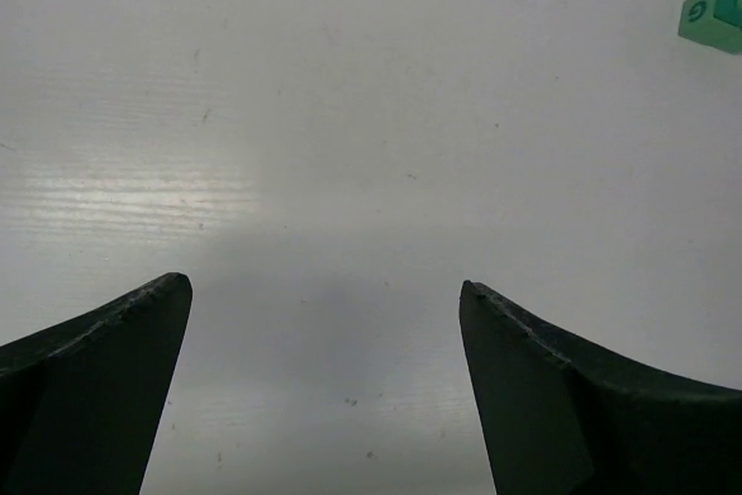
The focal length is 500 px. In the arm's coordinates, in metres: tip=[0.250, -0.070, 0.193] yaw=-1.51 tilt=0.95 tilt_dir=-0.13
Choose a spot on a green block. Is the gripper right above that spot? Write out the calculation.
Green block: pixel (700, 27)
Where the gripper would land: (265, 272)
Offset right in the picture ≈ 0.332 m
Offset up in the picture ≈ 0.190 m
Picture right, in the arm's axes = (cos(yaw), sin(yaw)) = (cos(-1.51), sin(-1.51)) = (0.061, -0.998)
Picture up, in the arm's axes = (-sin(yaw), cos(yaw)) = (0.998, 0.061)
Move = offset right × picture right + offset up × picture up = 0.332 × (0.061, -0.998) + 0.190 × (0.998, 0.061) = (0.210, -0.320) m
Target = tip + move = (0.250, -0.070) + (0.210, -0.320) = (0.460, -0.390) m
Distance to move = √(0.210² + (-0.320)²) = 0.383 m
Lined up (within 0.02 m)? 0.383 ≥ 0.02, so no
